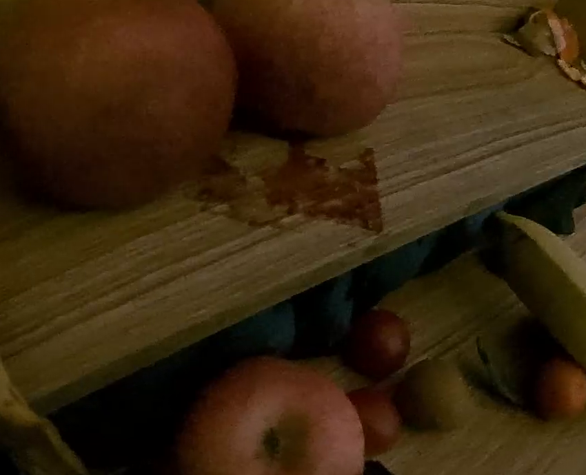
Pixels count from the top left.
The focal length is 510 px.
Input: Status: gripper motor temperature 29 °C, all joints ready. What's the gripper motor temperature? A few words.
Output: 29 °C
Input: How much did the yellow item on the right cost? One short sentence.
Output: I can't tell its price from the photo.
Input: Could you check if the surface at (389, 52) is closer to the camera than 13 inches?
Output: Yes.
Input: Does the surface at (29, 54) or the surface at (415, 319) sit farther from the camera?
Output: Looks like the surface at (415, 319).
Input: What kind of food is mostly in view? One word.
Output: Fruit
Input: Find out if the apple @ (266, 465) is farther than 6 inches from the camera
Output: No.
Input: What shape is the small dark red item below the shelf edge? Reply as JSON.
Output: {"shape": "round"}
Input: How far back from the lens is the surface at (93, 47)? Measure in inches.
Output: Roughly 4 inches from the viewpoint.
